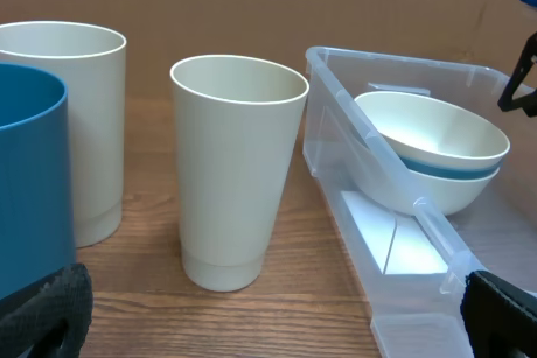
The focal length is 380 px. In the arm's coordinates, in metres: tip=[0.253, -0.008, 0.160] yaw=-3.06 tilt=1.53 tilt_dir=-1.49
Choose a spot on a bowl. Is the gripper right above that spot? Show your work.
Bowl: at (448, 128)
Going straight down, the gripper lands: below the picture
Gap right in the picture: about 0.233 m
Gap up in the picture: about 0.371 m
Picture right, in the arm's axes = (cos(yaw), sin(yaw)) = (cos(-3.06), sin(-3.06)) = (-0.997, -0.082)
Picture up, in the arm's axes = (-sin(yaw), cos(yaw)) = (0.082, -0.997)
Move = gap right * picture right + gap up * picture up = 0.233 * (-0.997, -0.082) + 0.371 * (0.082, -0.997) = (-0.202, -0.389) m
Target = tip + move = (0.253, -0.008) + (-0.202, -0.389) = (0.051, -0.397) m
Length of the move = sqrt((-0.202)^2 + (-0.389)^2) = 0.438 m
Lined up (within 0.02 m)? 0.438 >= 0.02, so no
